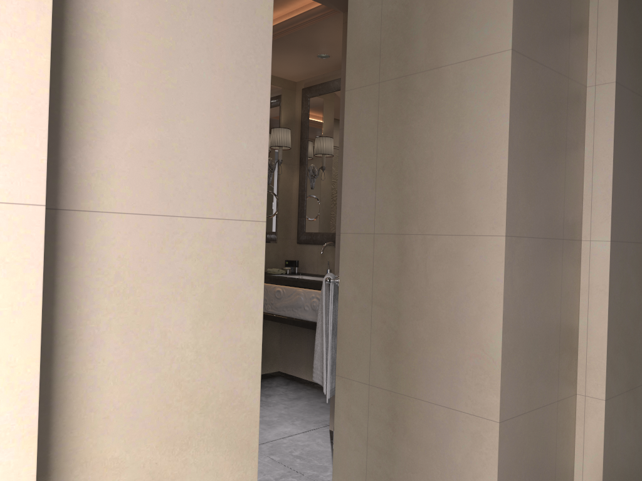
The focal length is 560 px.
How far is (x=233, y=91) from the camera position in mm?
1145

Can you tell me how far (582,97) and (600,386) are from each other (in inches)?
46.1

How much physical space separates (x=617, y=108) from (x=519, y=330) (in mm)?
1016

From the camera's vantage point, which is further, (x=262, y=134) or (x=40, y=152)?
(x=262, y=134)

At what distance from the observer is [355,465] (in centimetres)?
237

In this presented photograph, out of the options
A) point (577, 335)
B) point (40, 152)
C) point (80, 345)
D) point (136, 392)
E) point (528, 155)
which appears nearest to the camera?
point (40, 152)

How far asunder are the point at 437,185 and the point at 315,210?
250cm

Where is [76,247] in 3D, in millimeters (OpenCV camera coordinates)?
(-414, 11, 941)

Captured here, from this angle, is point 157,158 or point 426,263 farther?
point 426,263

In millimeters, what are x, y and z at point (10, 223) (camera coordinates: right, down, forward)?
(-432, -23, 774)

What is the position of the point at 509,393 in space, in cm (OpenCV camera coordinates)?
(65, 53, 192)

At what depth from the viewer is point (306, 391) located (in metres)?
4.14

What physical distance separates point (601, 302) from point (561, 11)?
115cm

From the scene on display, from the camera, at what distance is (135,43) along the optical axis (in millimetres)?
1002

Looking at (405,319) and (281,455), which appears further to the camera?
(281,455)

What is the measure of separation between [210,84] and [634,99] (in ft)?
6.58

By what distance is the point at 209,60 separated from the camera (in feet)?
3.63

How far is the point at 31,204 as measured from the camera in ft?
2.60

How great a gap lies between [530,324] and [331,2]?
7.09 ft

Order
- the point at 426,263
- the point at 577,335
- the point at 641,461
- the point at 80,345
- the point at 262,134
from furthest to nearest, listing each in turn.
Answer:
the point at 641,461
the point at 577,335
the point at 426,263
the point at 262,134
the point at 80,345

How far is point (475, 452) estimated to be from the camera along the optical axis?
1.95 meters

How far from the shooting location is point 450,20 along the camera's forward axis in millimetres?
2069

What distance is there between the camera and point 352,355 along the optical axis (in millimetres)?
2400
